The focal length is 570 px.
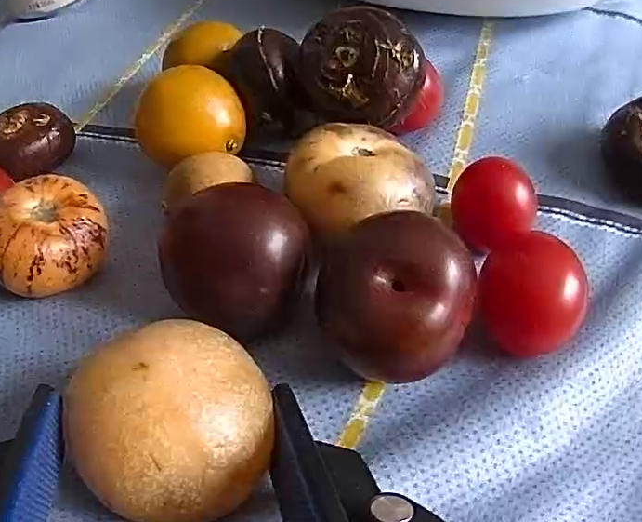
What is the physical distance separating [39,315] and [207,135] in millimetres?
77

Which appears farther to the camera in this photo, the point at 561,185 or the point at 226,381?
the point at 561,185

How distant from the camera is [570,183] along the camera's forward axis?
187 mm

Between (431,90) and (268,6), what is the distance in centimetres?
13.2

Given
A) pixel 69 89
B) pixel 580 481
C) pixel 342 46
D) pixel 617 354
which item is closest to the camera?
pixel 580 481

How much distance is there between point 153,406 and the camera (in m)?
0.10

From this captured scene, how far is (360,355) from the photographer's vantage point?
12.6cm

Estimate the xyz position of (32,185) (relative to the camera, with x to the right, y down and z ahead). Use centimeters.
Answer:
(-8.6, -2.3, 15.6)

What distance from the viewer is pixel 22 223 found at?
0.15 m

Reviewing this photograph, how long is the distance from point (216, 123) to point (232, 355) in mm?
93

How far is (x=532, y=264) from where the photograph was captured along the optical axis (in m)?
0.14

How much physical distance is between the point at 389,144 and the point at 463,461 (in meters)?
0.09

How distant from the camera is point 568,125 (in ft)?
0.68

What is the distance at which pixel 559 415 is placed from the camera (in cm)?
13.0

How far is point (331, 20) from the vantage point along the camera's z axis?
17.5 centimetres

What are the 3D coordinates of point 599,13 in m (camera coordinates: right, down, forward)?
(0.161, -0.129, 0.267)

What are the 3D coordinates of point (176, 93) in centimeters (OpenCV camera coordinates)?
(-4.5, -5.5, 17.7)

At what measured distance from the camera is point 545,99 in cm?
21.7

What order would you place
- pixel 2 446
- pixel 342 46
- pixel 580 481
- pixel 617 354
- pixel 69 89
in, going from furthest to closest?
pixel 69 89 > pixel 342 46 > pixel 617 354 > pixel 580 481 > pixel 2 446

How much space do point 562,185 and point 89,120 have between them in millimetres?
191

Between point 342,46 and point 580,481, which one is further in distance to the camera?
point 342,46

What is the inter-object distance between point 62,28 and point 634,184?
12.15 inches

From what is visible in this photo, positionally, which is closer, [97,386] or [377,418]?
[97,386]
